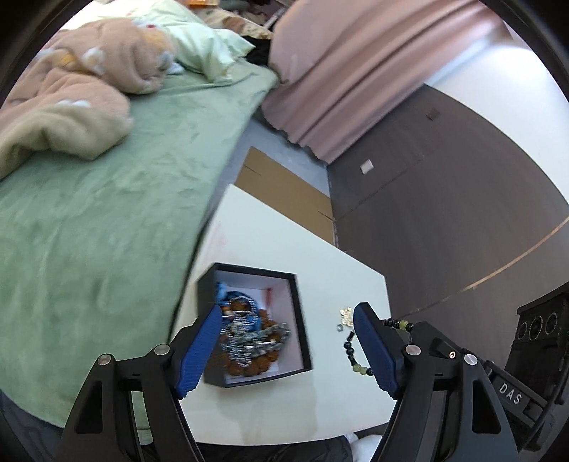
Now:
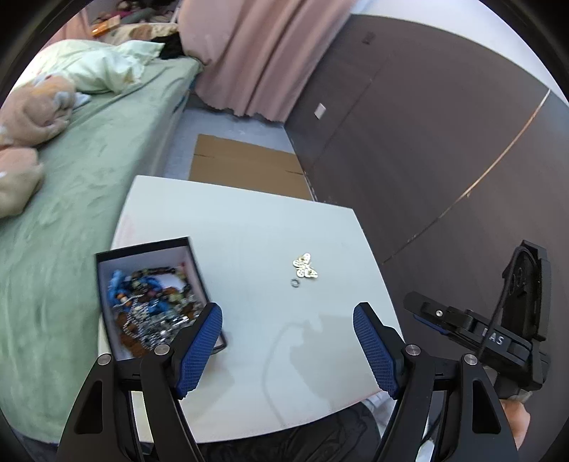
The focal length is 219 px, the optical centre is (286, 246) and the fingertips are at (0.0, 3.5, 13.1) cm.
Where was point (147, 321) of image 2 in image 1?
[242, 336]
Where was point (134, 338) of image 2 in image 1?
[224, 348]
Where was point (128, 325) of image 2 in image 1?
[221, 335]
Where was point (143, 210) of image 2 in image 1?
[234, 223]
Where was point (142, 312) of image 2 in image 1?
[241, 328]
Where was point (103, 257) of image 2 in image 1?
[219, 268]
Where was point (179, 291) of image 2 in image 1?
[268, 315]
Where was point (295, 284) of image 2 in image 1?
[340, 329]
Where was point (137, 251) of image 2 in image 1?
[249, 272]
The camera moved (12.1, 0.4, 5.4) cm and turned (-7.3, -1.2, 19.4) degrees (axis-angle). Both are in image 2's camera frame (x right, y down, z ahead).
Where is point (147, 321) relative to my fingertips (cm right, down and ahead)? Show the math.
Match in image 1: (242, 336)
Lens distortion: too large to triangulate
Estimated depth ≈ 17.1 cm
Right of the camera ≈ -13.3 cm
Down from the camera ≈ 7.2 cm
Offset = (right, down, depth) - fingertips = (-13.3, 7.2, 17.1) - (0.0, 3.5, 13.1) = (-13.3, 3.7, 4.0) cm
Is that point where the fingertips would close? no
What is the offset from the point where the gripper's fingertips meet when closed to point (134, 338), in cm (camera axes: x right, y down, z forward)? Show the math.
Match in image 1: (224, 348)
Lens distortion: too large to triangulate
Estimated depth ≈ 16.1 cm
Right of the camera ≈ -14.7 cm
Down from the camera ≈ 8.9 cm
Offset = (right, down, depth) - fingertips = (-14.7, 8.9, 16.1) - (0.0, 3.5, 13.1) = (-14.7, 5.4, 3.0) cm
Is that point where the fingertips would close? no
